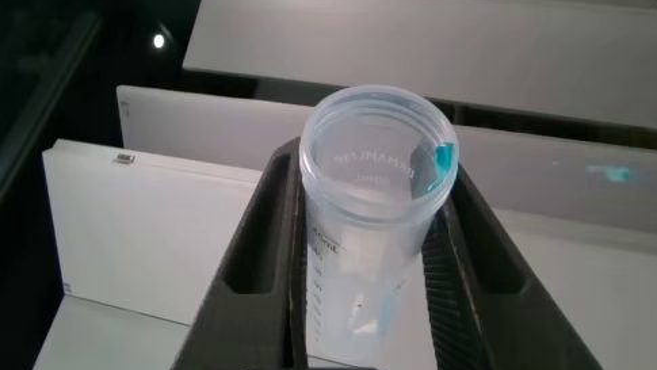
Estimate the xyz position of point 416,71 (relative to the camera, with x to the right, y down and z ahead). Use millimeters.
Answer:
(300, -389, 1494)

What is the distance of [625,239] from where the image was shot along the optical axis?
80.2cm

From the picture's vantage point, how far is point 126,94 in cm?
124.8

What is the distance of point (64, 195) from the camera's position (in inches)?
42.48

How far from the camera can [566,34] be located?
1.442 meters

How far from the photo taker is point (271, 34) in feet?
5.247

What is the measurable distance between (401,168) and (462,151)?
995 mm

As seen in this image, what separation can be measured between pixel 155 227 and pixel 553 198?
0.936 m

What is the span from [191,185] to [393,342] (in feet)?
1.828

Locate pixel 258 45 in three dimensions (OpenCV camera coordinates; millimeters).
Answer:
(-262, -518, 1604)

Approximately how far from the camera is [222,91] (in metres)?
1.753

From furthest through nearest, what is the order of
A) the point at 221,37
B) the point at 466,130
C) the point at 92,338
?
the point at 221,37
the point at 92,338
the point at 466,130

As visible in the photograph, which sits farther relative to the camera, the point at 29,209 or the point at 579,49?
the point at 29,209

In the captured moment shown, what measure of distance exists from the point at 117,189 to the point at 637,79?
5.131ft

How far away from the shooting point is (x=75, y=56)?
2209 mm

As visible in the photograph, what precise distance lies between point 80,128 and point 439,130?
2566 millimetres

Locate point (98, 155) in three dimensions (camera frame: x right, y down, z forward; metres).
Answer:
(-0.551, -0.071, 1.029)

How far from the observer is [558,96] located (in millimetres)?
1422

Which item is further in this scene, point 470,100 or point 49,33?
point 49,33

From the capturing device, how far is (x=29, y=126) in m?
2.045

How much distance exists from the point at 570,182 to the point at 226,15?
4.246 ft

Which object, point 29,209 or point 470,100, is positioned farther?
point 29,209

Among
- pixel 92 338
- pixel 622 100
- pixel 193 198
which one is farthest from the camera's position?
pixel 622 100
